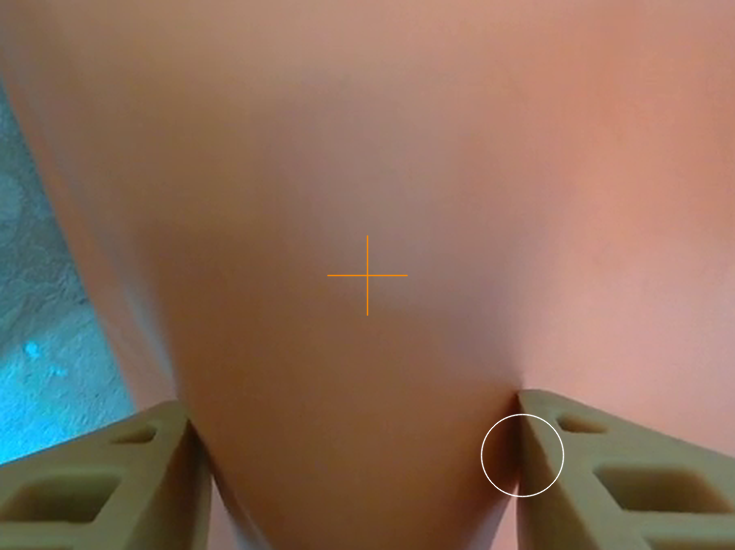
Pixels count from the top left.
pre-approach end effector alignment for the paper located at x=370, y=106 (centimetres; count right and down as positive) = [0.2, -4.4]
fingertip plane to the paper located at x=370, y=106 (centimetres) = 1.6
